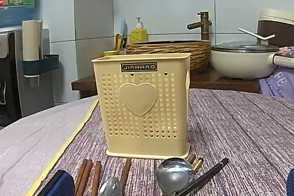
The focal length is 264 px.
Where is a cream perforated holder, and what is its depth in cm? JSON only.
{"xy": [141, 106], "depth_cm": 37.6}
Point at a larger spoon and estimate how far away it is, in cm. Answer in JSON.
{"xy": [171, 176], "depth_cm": 30.1}
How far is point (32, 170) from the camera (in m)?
0.344
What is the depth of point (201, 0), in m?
1.354
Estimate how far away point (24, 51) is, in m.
0.930
